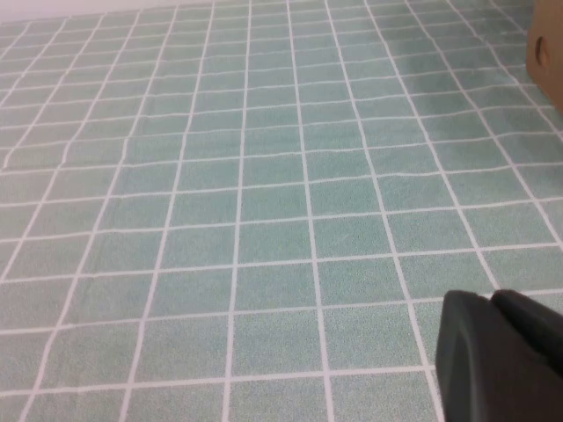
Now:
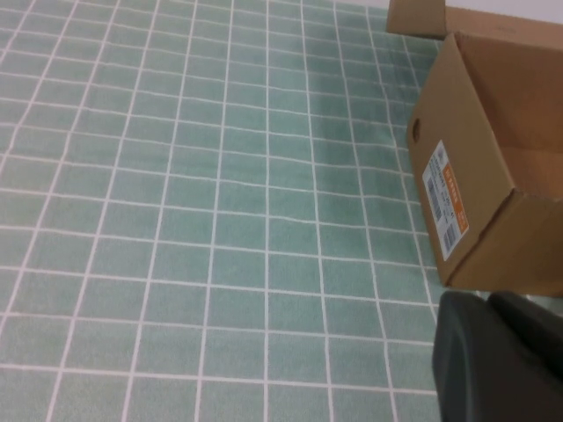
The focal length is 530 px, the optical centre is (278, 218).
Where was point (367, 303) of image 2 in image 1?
[546, 250]
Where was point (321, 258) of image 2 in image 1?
[460, 208]
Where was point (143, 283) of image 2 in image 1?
[229, 270]
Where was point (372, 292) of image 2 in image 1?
[549, 235]
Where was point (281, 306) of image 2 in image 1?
[420, 270]
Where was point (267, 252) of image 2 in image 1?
[384, 213]
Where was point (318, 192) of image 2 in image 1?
[434, 143]
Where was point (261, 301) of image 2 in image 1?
[391, 267]
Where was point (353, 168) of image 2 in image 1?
[471, 112]
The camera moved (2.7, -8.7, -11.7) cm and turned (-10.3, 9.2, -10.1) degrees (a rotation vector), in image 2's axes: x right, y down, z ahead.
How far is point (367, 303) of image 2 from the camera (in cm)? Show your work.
Same point in image 1: (546, 250)
Lens distortion: small
With the camera's turn undone = (546, 250) rotated by (10.3, -9.2, 10.1) degrees = (445, 192)
Shift in y = 192 - 303 = -111 px
Pixels from centre = 192 - 218 = -26 px
Depth = (focal length · move down - pixels from centre · move ahead) / shift = (530 · (-8.7) - (-26) · (-11.7)) / (-111) = (-4611 - 304.2) / (-111) = -4915.2 / (-111) = 44.3 cm
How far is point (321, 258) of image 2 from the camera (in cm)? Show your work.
Same point in image 1: (460, 208)
Lens distortion: small
With the camera's turn undone = (460, 208) rotated by (10.3, -9.2, 10.1) degrees = (378, 138)
Shift in y = 138 - 258 = -120 px
Pixels from centre = 138 - 218 = -80 px
Depth = (focal length · move down - pixels from centre · move ahead) / shift = (530 · (-8.7) - (-80) · (-11.7)) / (-120) = (-4611 - 936) / (-120) = -5547 / (-120) = 46.2 cm
